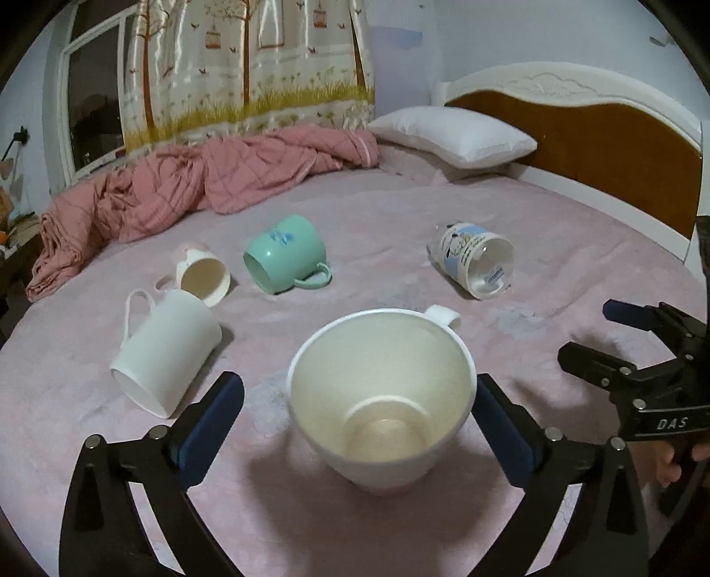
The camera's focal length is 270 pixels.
the white cup at [380, 394] camera range ... 0.147 m.
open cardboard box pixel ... Not in frame.
distance from the surface at [302, 418] to the surface at [424, 403] ... 0.068 m.
depth at the surface at [424, 256] ... 0.417 m.
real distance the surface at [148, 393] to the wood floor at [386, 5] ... Not in this picture.
